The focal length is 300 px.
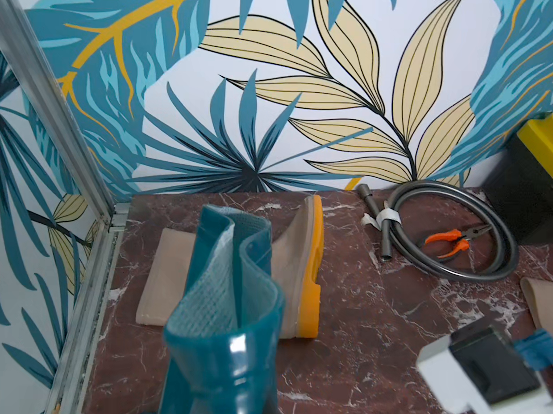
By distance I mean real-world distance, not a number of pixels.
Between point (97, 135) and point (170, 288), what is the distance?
0.909ft

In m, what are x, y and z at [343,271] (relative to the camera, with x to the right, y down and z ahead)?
(0.115, 0.109, 0.540)

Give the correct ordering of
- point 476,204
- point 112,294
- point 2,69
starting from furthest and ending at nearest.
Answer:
point 476,204
point 112,294
point 2,69

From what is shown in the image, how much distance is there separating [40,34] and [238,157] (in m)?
0.329

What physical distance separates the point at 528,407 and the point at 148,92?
1.666 ft

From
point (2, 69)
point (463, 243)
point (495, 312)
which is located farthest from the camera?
point (463, 243)

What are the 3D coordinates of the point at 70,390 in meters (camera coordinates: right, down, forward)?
(-0.300, 0.249, 0.392)

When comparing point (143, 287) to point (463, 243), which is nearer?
point (143, 287)

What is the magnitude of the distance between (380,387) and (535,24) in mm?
530

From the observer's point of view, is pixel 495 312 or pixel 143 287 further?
pixel 495 312

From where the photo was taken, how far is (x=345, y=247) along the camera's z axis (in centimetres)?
57.3

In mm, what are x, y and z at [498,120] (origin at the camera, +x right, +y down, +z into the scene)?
(397, -144, 598)

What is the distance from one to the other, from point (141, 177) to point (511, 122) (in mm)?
698

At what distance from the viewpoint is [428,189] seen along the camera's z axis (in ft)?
2.188

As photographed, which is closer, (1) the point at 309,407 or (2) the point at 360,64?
(1) the point at 309,407

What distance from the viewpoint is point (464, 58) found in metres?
0.500

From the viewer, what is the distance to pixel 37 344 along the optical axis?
0.385 meters

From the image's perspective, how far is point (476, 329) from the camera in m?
0.172

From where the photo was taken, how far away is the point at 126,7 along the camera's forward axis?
1.224 ft

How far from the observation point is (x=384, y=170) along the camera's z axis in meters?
0.644

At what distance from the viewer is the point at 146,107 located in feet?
1.534

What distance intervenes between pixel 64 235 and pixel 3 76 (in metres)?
0.233

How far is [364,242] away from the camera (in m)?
0.584
